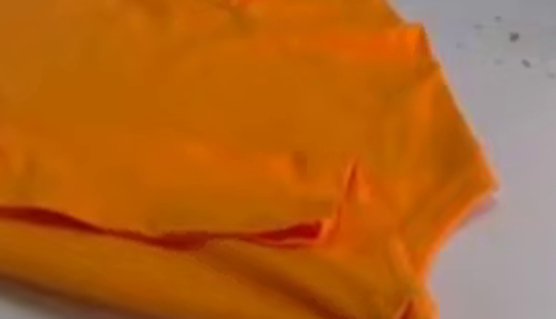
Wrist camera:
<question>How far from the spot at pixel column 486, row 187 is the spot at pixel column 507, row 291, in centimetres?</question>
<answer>I'd say 5.8 cm.</answer>
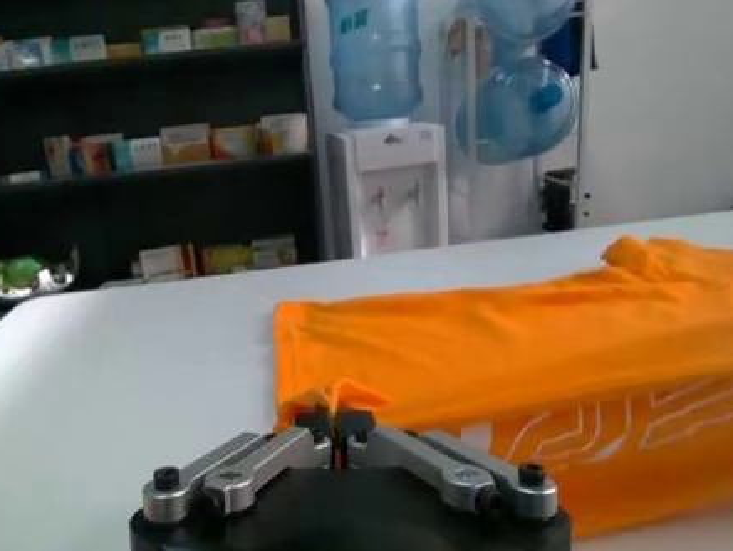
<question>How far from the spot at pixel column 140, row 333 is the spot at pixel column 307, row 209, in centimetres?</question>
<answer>I'd say 145.4 cm.</answer>
